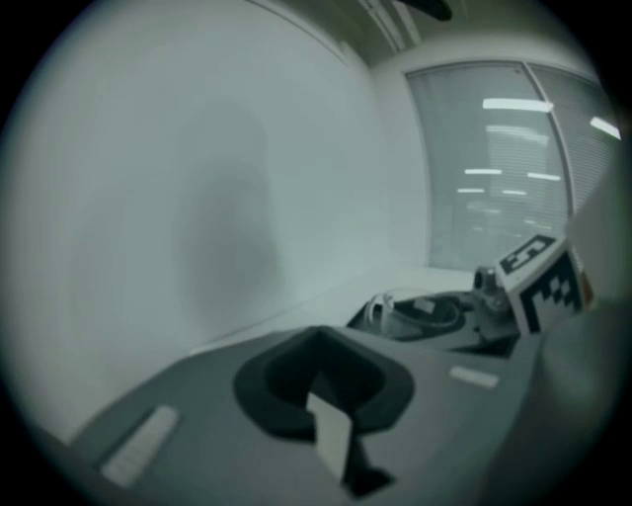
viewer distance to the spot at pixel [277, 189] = 379 mm
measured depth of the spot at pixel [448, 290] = 491 mm
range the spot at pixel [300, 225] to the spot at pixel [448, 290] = 642 mm
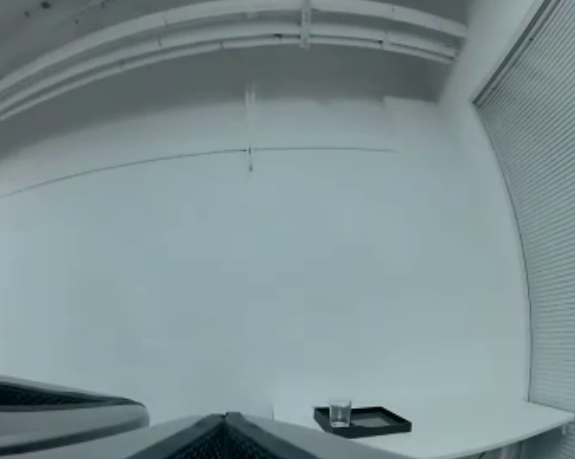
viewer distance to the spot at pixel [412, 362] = 1104 mm
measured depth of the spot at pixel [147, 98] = 1594 mm
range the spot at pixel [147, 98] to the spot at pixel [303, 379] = 2020 mm
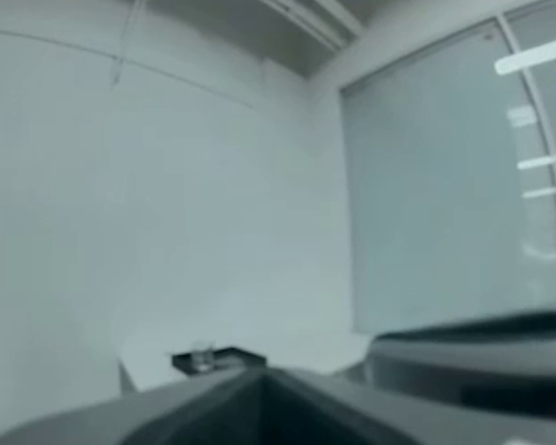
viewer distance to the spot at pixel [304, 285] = 1626 mm
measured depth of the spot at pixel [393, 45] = 1443 mm
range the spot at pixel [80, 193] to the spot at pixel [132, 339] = 624 mm
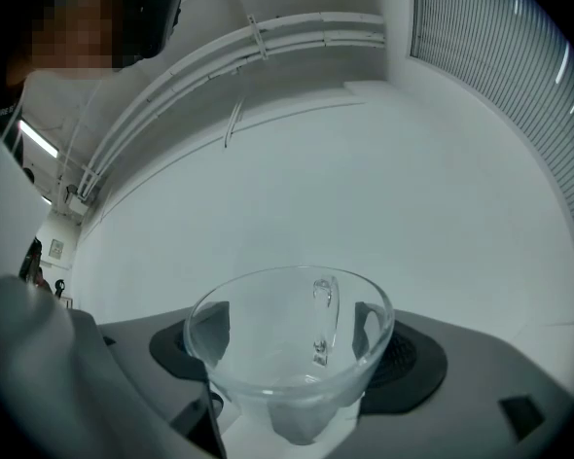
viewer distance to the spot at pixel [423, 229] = 354 mm
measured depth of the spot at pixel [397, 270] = 341 mm
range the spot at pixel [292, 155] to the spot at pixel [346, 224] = 388 mm
